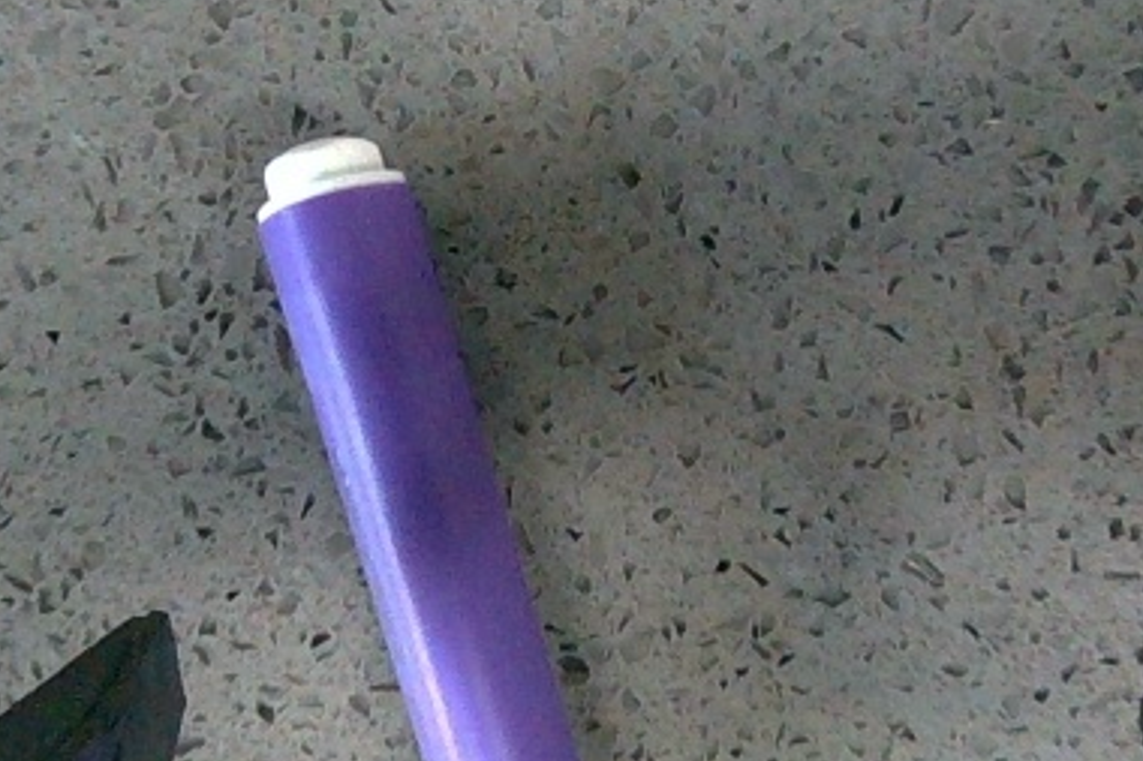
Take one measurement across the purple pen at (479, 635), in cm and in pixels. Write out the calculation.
Actual span ≈ 1.5 cm
Endpoints: (393, 661), (537, 618)
Span in pixels = √((537 − 393)² + (661 − 618)²) = 150 px
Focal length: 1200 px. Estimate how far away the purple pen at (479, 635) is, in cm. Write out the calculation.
Distance from the camera = focal length × actual span ÷ span in pixels = 1200 × 1.5 ÷ 150 = 12.0 cm
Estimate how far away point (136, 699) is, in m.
0.09
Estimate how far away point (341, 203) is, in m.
0.11
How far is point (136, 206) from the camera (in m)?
0.13
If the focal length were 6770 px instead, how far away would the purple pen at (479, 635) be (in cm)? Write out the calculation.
Distance from the camera = focal length × actual span ÷ span in pixels = 6770 × 1.5 ÷ 150 = 67.7 cm
